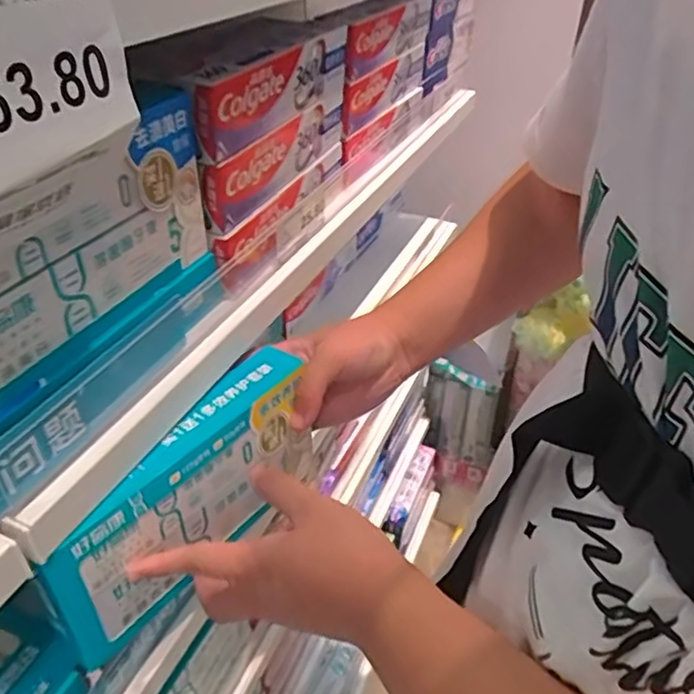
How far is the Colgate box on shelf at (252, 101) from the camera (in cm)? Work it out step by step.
Edges: (193, 115), (347, 30)
Real span ≈ 13.8 cm
Span in pixels = sqrt((347 - 193)^2 + (115 - 30)^2) = 176 px
Focal length ≈ 620 px
Depth = focal length * real span / span in pixels = 620 * 13.8 / 176 = 48.6 cm
